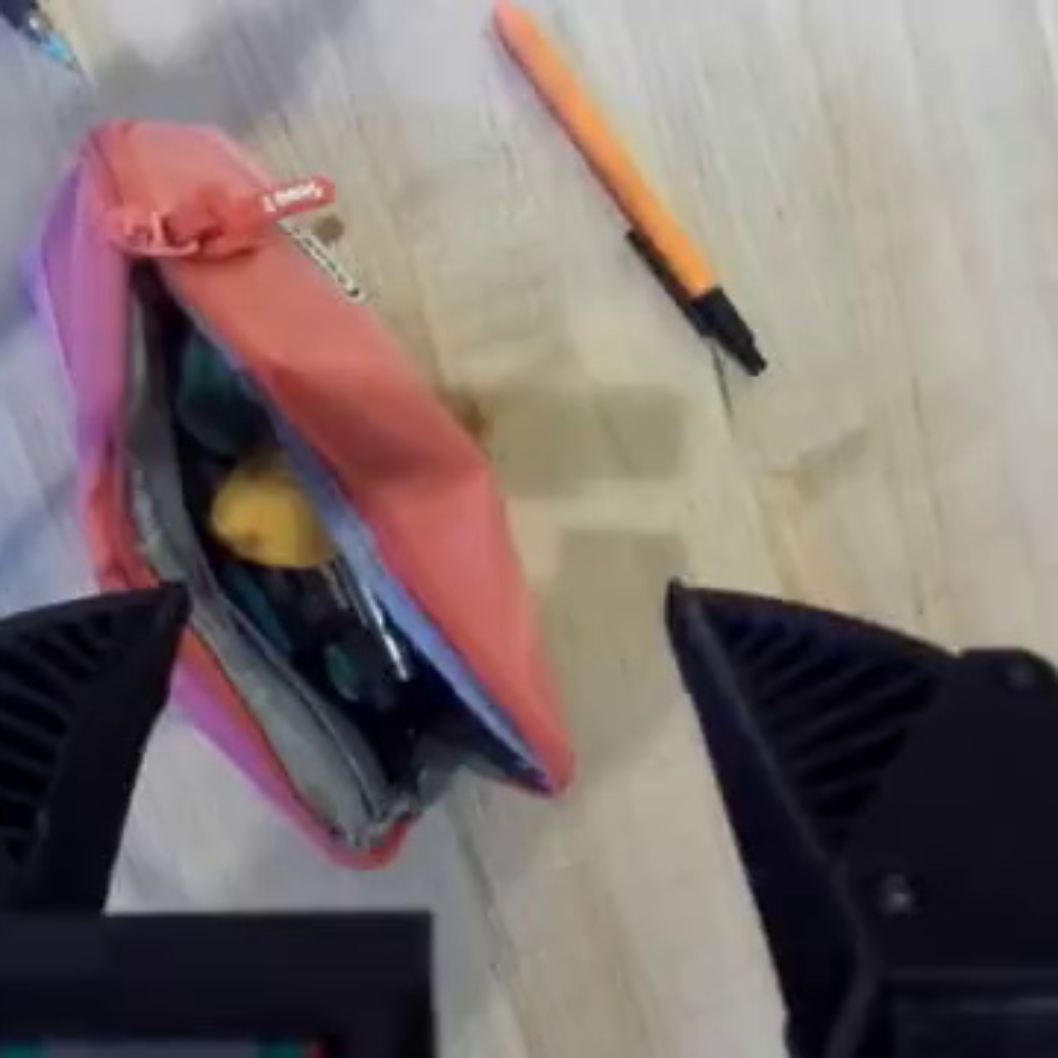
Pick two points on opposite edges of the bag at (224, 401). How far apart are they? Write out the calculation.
Real size ≈ 21.0 cm
Edge pixels: (83, 149), (441, 787)
Size in pixels = sqrt((441 - 83)^2 + (787 - 149)^2) = 732 px
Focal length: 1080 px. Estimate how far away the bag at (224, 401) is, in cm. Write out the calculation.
Depth = focal length * real size / size in pixels = 1080 * 21.0 / 732 = 31.0 cm
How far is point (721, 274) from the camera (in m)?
0.36
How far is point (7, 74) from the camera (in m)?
0.33
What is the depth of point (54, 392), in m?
0.35
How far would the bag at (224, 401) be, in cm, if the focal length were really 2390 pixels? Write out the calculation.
Depth = focal length * real size / size in pixels = 2390 * 21.0 / 732 = 68.6 cm
